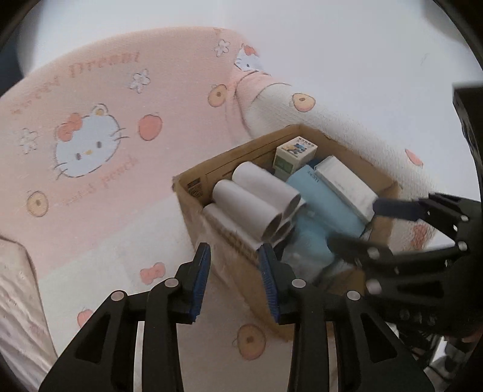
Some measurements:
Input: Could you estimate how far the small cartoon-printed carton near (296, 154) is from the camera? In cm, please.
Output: Close to 29.4 centimetres.
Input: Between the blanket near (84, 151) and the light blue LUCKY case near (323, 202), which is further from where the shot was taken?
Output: The farther one is the blanket.
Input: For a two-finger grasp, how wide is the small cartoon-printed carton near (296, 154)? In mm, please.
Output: Probably around 52 millimetres.
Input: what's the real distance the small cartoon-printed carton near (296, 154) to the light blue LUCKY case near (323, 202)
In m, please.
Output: Somewhere around 0.093 metres.
